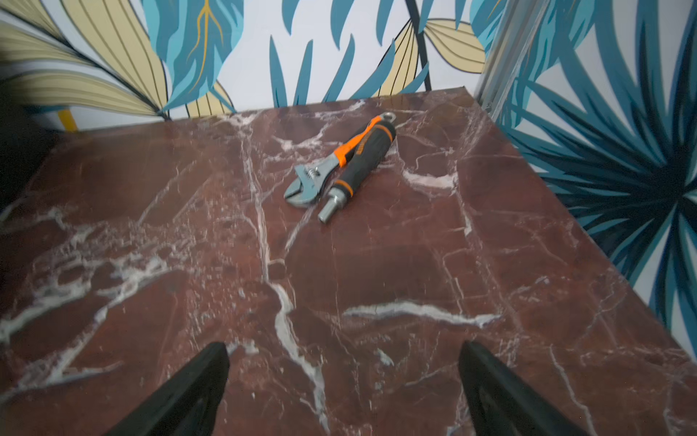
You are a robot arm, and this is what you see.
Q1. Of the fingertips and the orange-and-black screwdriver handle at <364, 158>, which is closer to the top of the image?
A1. The orange-and-black screwdriver handle at <364, 158>.

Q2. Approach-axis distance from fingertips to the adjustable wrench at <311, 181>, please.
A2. About 21.0 centimetres.

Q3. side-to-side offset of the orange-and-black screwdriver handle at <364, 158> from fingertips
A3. Right 2.3 centimetres.

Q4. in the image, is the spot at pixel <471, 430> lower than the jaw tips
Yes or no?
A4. Yes.

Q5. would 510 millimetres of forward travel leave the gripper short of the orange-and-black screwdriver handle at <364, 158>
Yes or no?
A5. No.

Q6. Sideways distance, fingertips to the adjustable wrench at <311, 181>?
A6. Left 3.9 centimetres.

